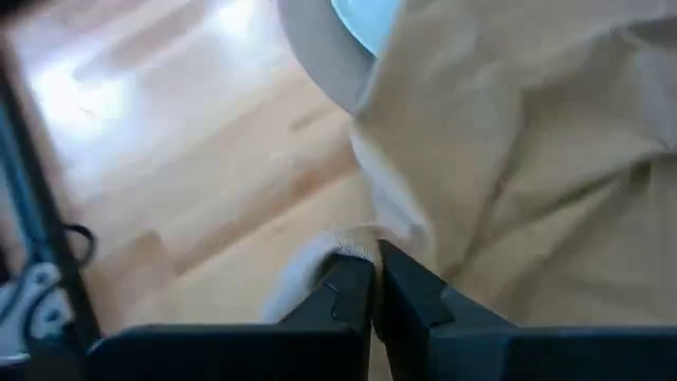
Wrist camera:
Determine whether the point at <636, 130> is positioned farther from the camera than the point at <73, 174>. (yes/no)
no
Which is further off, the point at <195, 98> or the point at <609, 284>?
point at <195, 98>
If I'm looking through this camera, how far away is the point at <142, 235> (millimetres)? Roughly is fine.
280
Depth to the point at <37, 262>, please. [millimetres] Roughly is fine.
263
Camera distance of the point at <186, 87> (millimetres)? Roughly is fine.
304
